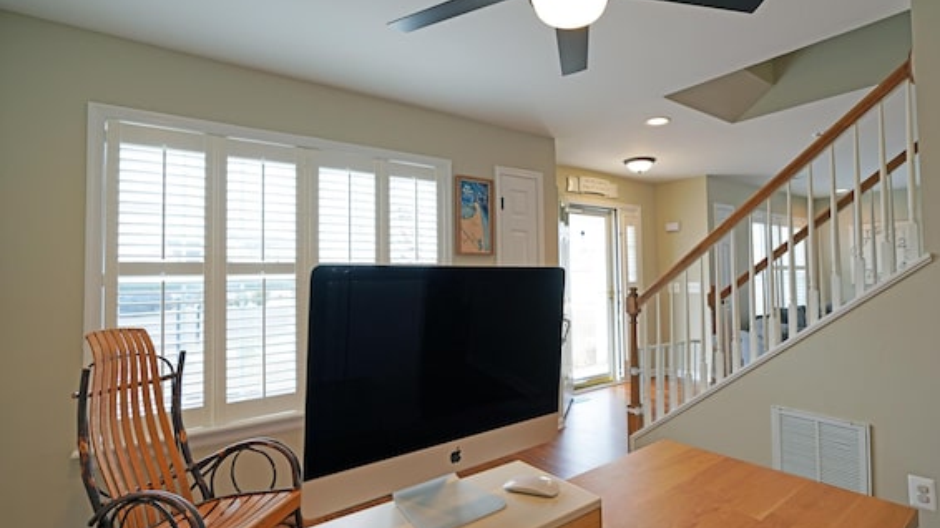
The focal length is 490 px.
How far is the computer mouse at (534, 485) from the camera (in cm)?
105.1
